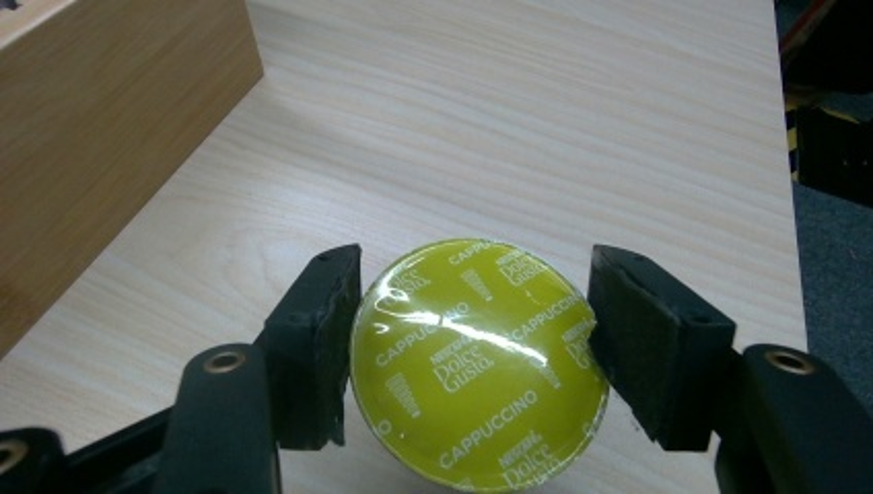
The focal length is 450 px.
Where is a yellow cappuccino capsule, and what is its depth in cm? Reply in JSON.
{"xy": [480, 383], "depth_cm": 7.4}
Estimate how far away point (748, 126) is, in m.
0.241
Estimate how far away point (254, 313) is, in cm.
16.2
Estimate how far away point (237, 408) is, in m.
0.054
